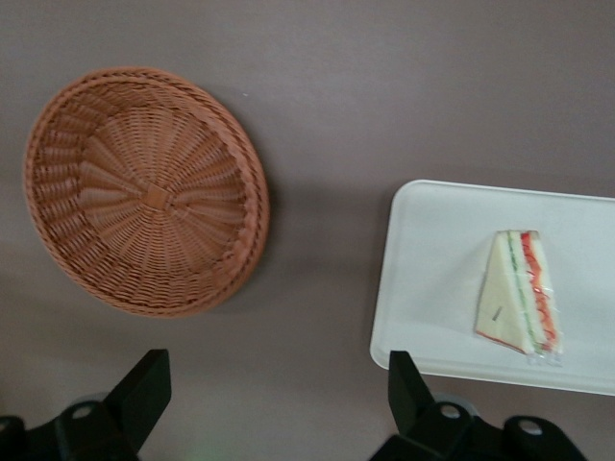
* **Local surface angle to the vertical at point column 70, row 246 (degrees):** 27
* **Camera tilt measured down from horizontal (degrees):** 73
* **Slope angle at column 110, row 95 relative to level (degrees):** 60
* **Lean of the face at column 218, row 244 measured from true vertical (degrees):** 87
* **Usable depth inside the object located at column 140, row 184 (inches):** 1.8
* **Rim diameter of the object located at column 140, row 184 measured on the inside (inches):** 10.8
